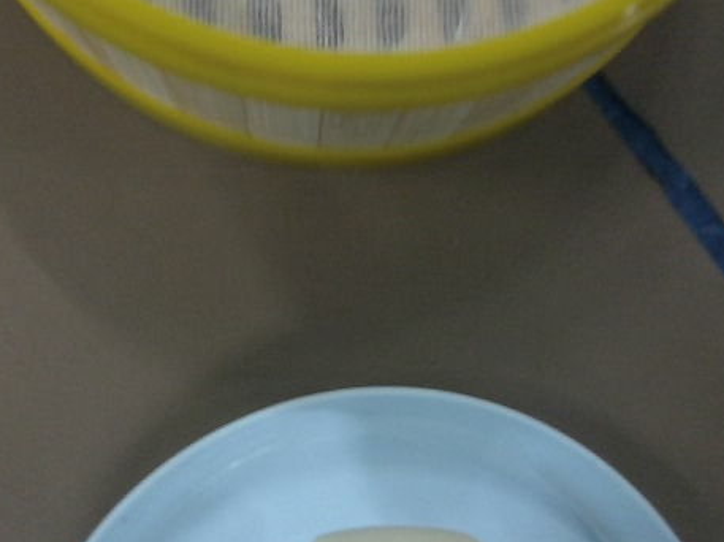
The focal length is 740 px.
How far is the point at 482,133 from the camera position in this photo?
20.9 centimetres

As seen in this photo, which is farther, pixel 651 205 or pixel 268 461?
pixel 651 205

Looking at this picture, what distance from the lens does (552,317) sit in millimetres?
223

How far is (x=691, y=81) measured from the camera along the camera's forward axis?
0.234 metres

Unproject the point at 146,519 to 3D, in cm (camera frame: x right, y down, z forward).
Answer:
(-5.9, 6.8, 19.8)

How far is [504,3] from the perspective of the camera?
0.206m

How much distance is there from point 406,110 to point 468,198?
0.231 feet

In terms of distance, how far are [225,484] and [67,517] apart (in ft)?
0.152

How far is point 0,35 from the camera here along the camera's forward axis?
0.216 metres

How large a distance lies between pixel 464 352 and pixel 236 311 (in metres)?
0.068

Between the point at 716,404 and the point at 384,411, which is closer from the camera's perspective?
the point at 384,411

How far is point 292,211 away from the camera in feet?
0.716

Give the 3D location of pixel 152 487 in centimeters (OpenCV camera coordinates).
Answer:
(-5.6, 5.8, 19.6)

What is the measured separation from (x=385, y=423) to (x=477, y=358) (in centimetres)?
3.5

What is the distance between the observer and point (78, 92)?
8.51 inches

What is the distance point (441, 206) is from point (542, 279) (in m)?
0.038

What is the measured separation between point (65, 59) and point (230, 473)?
13.0 cm

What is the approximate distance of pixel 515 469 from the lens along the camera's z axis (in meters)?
0.209

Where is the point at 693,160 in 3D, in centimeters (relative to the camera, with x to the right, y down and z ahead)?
(10.3, -3.4, 23.2)

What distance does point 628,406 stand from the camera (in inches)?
8.75

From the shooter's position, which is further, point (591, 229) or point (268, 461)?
point (591, 229)
